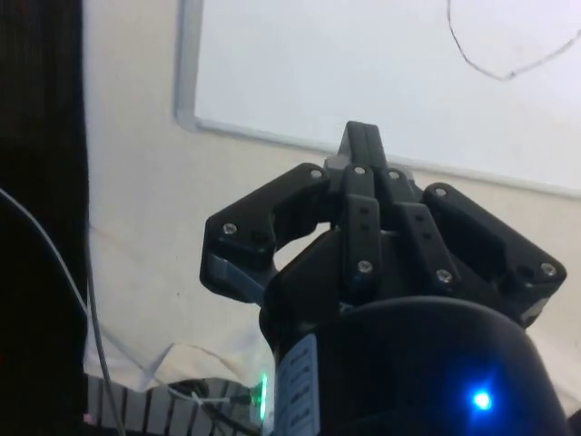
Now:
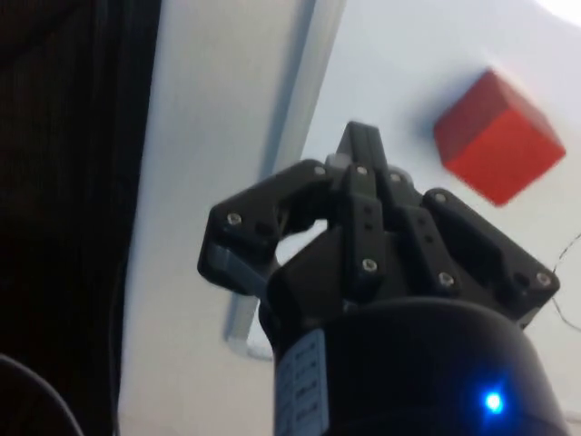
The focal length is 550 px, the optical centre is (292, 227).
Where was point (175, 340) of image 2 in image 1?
[126, 129]
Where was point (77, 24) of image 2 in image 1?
out of view
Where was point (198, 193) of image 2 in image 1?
out of view
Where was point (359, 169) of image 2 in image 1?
moved
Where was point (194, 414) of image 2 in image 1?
[153, 218]
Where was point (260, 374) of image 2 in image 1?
[205, 164]
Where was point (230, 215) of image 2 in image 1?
moved
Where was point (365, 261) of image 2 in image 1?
moved
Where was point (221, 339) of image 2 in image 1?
[166, 125]
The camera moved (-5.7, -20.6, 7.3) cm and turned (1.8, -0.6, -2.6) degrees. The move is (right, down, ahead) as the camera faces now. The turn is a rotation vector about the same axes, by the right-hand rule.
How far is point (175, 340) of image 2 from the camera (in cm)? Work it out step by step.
Match in image 1: (126, 129)
Lens distortion: small
Without the rotation = (126, 129) rotated by (-1.8, 0.6, 2.6) degrees = (137, 140)
Parallax in y = 140 - 340 = -200 px
Pixels from centre = 140 - 227 = -87 px
Depth = (focal length * move down - pixels from centre * move ahead) / parallax = (550 * (-20.6) - (-87) * 7.3) / (-200) = (-11330 - (-635.1)) / (-200) = -10694.9 / (-200) = 53.5 cm
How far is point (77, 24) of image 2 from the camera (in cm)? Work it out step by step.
Match in image 1: out of view, so can't triangulate
Depth ≈ 116.9 cm
